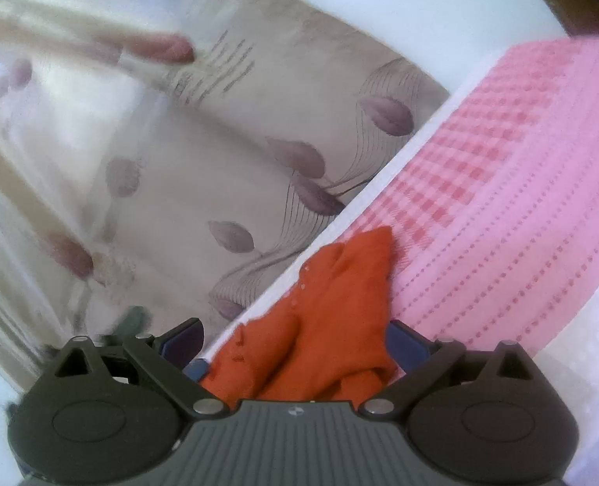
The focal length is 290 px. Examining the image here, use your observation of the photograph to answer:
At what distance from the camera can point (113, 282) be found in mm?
535

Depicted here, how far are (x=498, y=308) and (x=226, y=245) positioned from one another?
44.3 cm

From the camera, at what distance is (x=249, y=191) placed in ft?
1.515

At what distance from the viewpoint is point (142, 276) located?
0.534 meters

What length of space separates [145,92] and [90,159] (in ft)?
0.567

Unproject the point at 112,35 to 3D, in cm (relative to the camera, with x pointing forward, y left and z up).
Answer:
(32.4, 30.8, 35.3)

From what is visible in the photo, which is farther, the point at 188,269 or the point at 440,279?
the point at 188,269

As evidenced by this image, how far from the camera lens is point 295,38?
342mm

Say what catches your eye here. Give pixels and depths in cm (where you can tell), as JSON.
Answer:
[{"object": "orange garment", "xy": [330, 324]}, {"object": "pink cloth", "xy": [514, 226], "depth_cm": 14.8}]

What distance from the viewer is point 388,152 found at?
40.5 cm

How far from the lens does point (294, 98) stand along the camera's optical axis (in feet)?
1.236

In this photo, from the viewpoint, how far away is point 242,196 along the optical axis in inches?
18.38

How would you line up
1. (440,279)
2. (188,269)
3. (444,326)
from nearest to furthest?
(444,326), (440,279), (188,269)

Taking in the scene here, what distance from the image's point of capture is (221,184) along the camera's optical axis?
1.510ft

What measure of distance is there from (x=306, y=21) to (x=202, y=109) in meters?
0.201

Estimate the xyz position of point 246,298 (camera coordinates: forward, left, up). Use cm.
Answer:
(54.4, 9.9, -10.4)

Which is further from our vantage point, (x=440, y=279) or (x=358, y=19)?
(x=358, y=19)

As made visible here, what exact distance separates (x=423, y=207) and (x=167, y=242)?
437 millimetres
